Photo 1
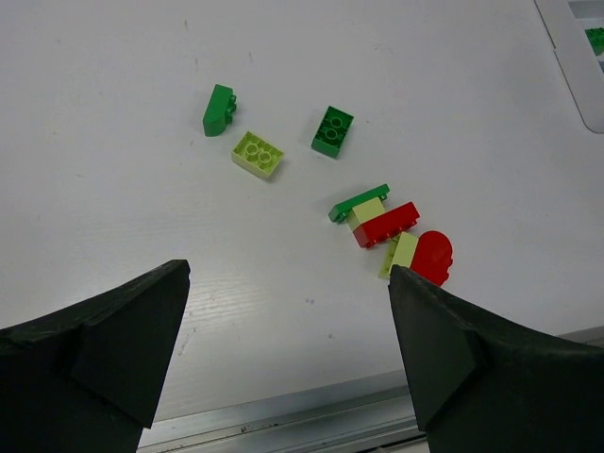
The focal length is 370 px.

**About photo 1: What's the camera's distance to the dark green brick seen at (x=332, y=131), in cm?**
40.8

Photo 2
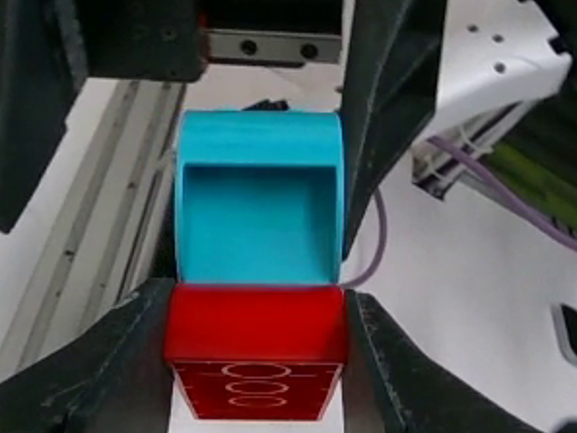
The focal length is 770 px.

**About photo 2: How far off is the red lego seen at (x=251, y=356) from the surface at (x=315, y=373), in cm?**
1.4

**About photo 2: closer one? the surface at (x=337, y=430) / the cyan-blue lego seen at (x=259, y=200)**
cyan-blue lego seen at (x=259, y=200)

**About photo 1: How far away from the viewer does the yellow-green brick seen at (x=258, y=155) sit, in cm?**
39.2

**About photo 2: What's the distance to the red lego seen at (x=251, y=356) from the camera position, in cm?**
13.2

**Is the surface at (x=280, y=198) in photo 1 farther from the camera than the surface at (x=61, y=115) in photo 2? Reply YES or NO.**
YES

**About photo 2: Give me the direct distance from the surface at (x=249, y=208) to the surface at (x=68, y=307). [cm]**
41.7

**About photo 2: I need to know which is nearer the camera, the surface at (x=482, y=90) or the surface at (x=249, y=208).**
surface at (x=249, y=208)

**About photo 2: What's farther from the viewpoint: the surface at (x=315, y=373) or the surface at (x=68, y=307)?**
surface at (x=68, y=307)

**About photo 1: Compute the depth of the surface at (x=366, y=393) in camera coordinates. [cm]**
36.3

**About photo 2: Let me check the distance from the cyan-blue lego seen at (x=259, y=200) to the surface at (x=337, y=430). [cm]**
47.5

